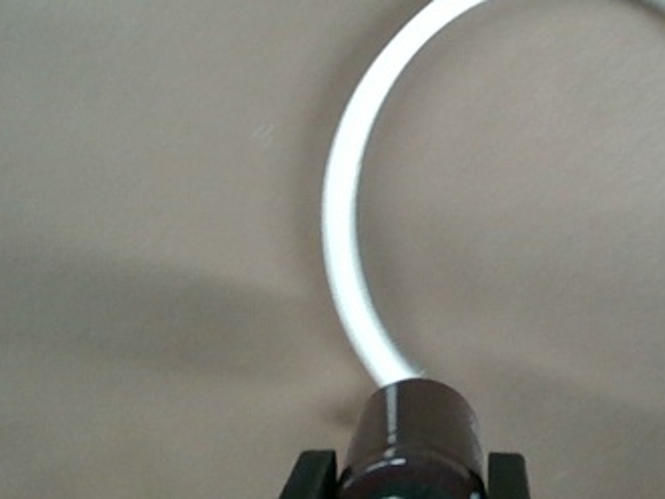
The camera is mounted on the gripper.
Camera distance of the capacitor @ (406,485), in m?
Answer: 0.14 m
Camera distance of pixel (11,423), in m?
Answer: 0.27 m
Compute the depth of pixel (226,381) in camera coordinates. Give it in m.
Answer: 0.26 m
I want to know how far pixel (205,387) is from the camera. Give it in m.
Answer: 0.26 m
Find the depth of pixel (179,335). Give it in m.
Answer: 0.26 m
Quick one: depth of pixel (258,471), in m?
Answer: 0.27 m
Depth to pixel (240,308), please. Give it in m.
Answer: 0.26 m
